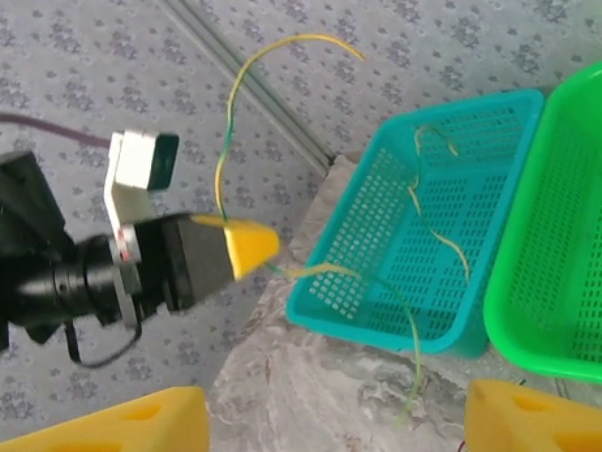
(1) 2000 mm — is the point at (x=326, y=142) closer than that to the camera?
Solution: Yes
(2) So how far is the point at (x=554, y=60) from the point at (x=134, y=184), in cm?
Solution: 55.4 cm
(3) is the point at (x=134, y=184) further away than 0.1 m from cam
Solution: Yes
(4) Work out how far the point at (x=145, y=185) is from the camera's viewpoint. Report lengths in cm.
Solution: 34.5 cm
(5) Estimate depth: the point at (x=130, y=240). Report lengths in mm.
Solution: 327 mm
